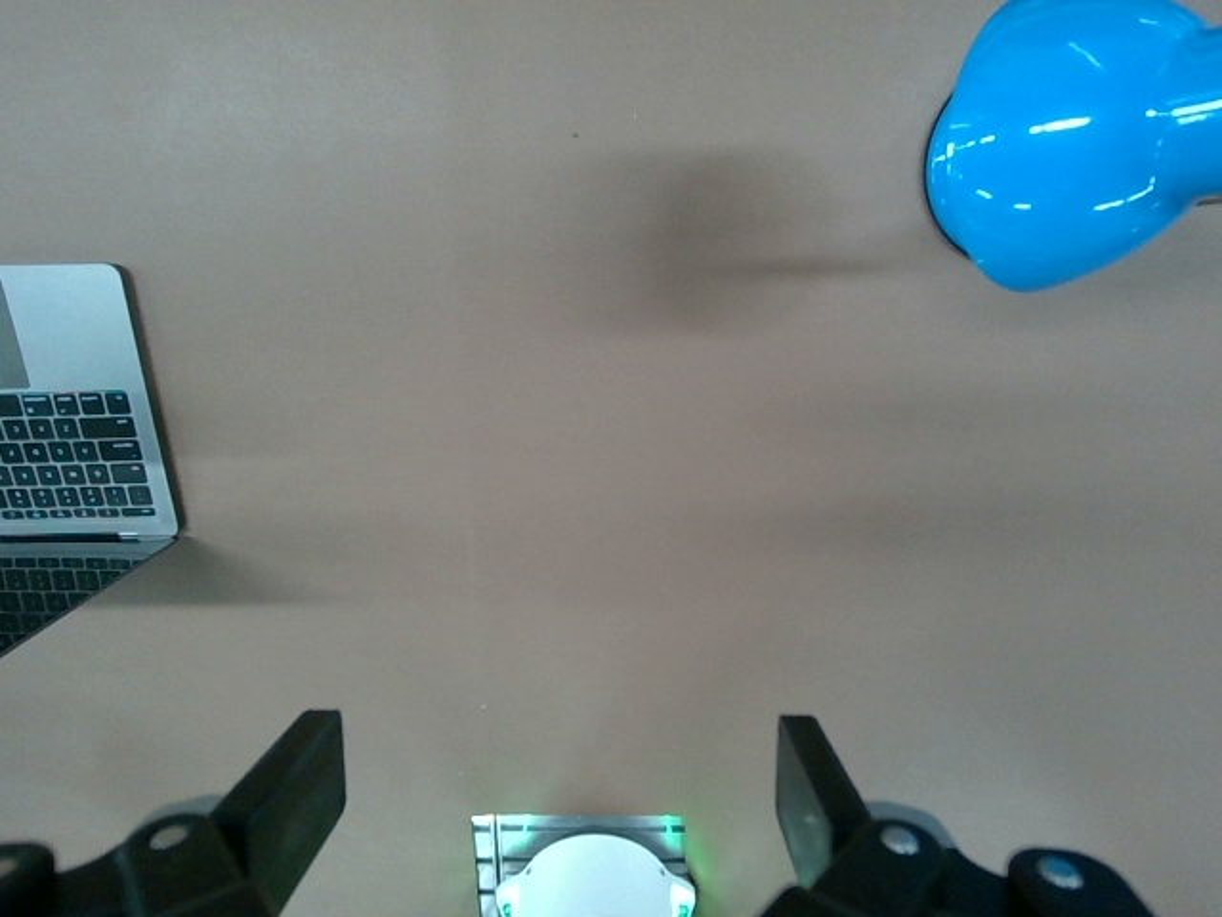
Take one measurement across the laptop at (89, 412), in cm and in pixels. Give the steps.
Physical size ≈ 23.3 cm
Edges: (89, 264), (89, 597)
Size in the image = 597 - 264 = 333 px
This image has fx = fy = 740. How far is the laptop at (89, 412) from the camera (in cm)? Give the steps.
Depth = focal length × physical size / size in the image = 740 × 23.3 / 333 = 51.8 cm
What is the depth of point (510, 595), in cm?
60.8
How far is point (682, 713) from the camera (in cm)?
64.5
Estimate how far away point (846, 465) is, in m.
0.575
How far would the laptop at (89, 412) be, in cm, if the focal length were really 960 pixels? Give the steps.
Depth = focal length × physical size / size in the image = 960 × 23.3 / 333 = 67.2 cm
